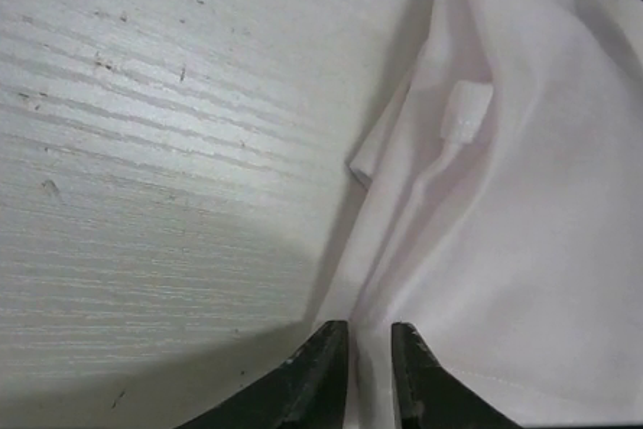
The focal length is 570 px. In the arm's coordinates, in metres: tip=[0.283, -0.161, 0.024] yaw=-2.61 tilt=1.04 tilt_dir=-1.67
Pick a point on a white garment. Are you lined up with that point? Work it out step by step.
White garment: pixel (531, 243)
Spot straight below the gripper: (336, 328)
Error right in the picture ~ 0.082 m
Error up in the picture ~ 0.020 m
Picture right, in the arm's axes = (cos(yaw), sin(yaw)) = (cos(-2.61), sin(-2.61)) = (-0.862, -0.507)
Picture up, in the arm's axes = (-sin(yaw), cos(yaw)) = (0.507, -0.862)
Move = error right * picture right + error up * picture up = 0.082 * (-0.862, -0.507) + 0.020 * (0.507, -0.862) = (-0.061, -0.059) m
Target = tip + move = (0.283, -0.161) + (-0.061, -0.059) = (0.222, -0.220) m
Length of the move = sqrt((-0.061)**2 + (-0.059)**2) = 0.085 m
Lined up (within 0.02 m)? 0.085 >= 0.02, so no
